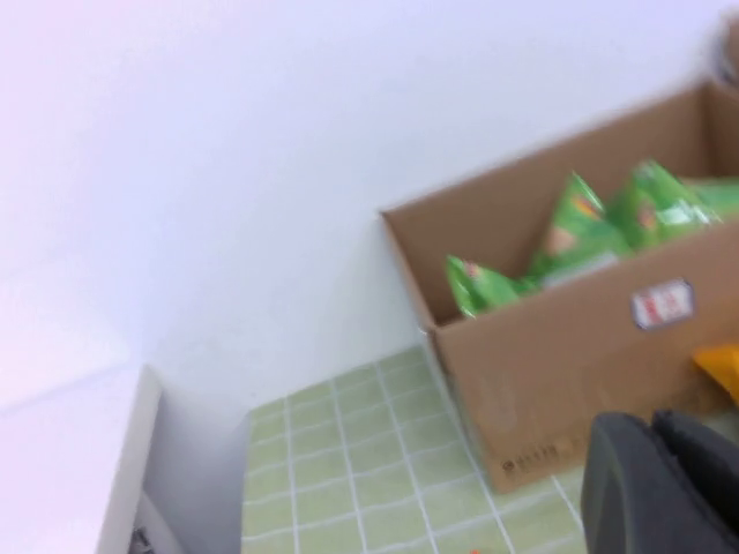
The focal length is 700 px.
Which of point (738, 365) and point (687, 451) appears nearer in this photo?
point (687, 451)

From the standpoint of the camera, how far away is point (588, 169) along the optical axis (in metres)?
0.618

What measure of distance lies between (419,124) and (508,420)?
0.908 ft

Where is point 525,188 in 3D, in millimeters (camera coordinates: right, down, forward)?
(141, -87, 616)

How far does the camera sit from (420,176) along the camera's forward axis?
2.070ft

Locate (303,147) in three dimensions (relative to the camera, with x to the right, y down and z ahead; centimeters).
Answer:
(-5.4, -12.1, 60.4)

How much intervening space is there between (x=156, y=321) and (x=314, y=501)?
9.08 inches

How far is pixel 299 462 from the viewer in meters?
0.615

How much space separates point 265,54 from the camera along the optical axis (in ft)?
1.869

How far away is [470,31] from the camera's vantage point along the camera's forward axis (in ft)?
1.925

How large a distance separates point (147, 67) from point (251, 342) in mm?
267

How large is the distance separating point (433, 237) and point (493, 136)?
0.347 ft

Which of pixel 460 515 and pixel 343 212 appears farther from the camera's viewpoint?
pixel 343 212

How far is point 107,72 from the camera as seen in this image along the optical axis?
1.823 ft

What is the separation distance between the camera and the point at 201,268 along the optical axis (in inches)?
25.23

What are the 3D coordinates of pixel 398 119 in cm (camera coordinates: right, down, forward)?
(2.9, -14.6, 60.8)

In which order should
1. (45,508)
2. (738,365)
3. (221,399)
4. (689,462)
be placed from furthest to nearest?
(221,399)
(45,508)
(738,365)
(689,462)

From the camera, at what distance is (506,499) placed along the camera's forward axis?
1.653ft

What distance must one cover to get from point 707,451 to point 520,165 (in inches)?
21.02

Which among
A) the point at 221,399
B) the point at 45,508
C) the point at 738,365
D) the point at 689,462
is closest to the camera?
the point at 689,462

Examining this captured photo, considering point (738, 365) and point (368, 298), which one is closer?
point (738, 365)

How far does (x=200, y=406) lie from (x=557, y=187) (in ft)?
1.337

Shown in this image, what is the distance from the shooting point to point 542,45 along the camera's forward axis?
1.969ft
